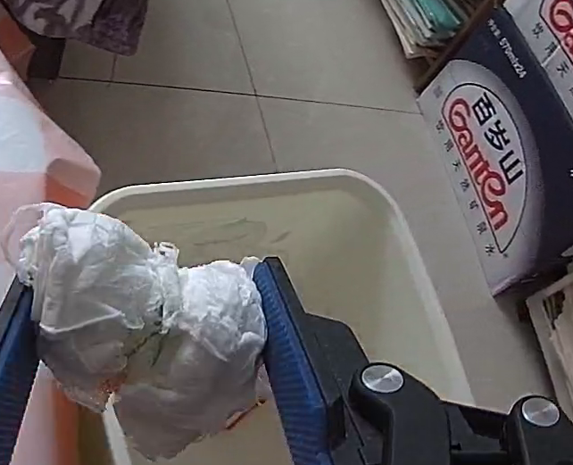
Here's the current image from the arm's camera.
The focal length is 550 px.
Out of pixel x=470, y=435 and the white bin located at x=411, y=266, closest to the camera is pixel x=470, y=435.
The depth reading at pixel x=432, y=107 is eighty-nine centimetres.
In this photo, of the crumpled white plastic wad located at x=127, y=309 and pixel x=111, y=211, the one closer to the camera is the crumpled white plastic wad located at x=127, y=309.
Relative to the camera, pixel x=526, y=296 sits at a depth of eighty-one centimetres.
